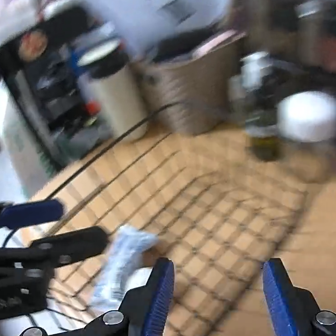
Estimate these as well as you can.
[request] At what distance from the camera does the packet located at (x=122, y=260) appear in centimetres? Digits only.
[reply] 29.5
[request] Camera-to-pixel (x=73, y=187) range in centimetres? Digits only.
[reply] 45.9
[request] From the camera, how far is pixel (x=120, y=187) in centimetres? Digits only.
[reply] 43.4
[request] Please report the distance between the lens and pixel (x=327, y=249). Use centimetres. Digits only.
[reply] 26.7
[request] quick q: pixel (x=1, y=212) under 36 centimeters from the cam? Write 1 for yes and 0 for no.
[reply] 1
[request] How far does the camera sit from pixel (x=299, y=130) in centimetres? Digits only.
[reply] 29.7
